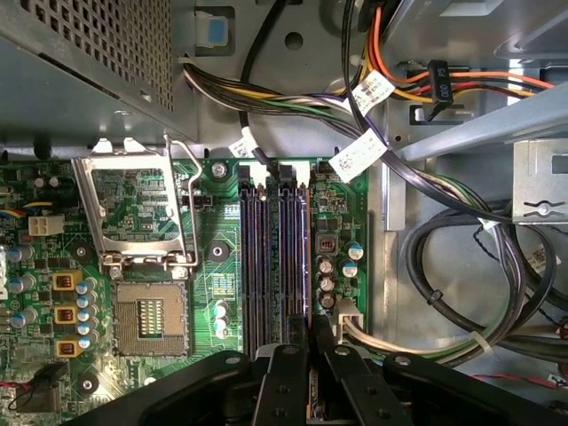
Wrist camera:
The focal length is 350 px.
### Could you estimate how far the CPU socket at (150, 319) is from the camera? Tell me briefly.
The depth of the CPU socket at (150, 319) is 7.5 inches.

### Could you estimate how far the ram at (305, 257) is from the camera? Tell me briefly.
The depth of the ram at (305, 257) is 7.1 inches.

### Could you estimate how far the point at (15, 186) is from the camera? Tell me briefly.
The depth of the point at (15, 186) is 7.4 inches.

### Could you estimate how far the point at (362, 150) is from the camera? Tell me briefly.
The depth of the point at (362, 150) is 6.1 inches.

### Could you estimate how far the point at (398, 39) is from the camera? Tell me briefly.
The depth of the point at (398, 39) is 5.9 inches.

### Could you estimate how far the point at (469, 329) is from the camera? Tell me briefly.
The depth of the point at (469, 329) is 6.9 inches.

